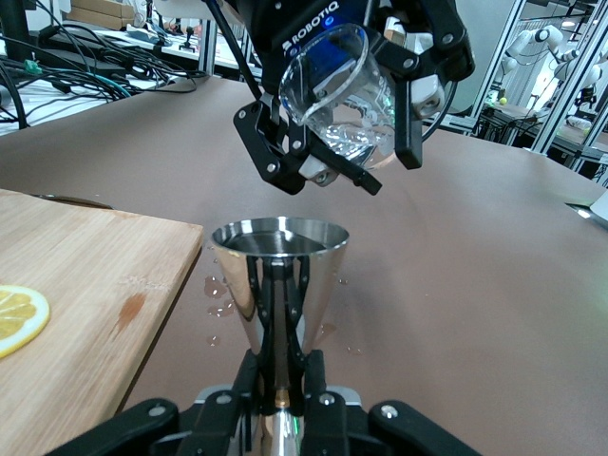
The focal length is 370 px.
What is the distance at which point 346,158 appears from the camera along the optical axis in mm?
240

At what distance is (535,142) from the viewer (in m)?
1.328

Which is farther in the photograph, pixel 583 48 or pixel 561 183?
pixel 583 48

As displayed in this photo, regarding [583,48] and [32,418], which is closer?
[32,418]

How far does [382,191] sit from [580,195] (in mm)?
605

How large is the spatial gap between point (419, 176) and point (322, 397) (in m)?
0.649

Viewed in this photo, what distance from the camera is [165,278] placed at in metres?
0.262

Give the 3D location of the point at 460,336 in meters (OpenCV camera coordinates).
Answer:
(0.128, 0.088, 0.306)

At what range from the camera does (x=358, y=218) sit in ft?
1.545

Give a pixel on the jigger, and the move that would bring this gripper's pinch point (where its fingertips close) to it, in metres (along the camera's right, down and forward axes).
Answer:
(279,285), offset (0.003, -0.047, -0.060)

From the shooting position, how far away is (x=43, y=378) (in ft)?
0.583

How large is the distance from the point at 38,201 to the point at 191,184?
168 mm

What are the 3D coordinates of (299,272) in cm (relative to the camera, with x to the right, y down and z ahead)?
(-0.2, 1.1, 10.4)

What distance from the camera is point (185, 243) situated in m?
0.305

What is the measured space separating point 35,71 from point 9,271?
620 millimetres

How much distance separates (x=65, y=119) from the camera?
0.560 metres

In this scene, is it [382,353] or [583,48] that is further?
[583,48]

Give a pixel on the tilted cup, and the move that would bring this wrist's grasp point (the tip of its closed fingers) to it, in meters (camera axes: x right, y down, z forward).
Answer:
(337, 104), offset (0.028, -0.135, 0.046)

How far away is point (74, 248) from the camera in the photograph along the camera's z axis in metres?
0.268
